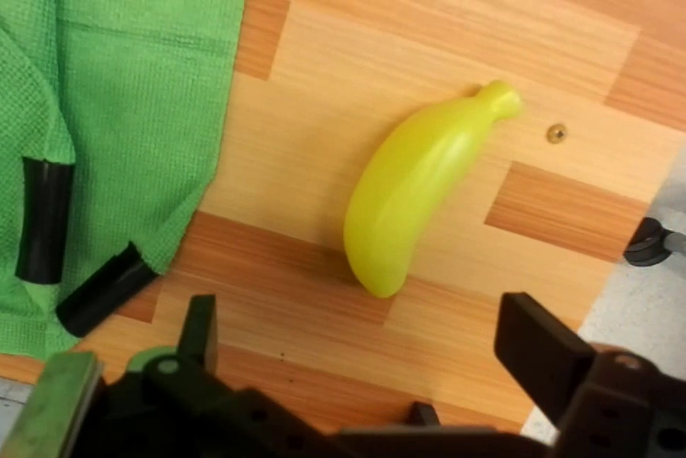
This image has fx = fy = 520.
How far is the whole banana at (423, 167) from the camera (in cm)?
19.7
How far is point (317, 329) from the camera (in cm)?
24.3
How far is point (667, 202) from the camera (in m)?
0.81
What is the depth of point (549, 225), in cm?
22.9
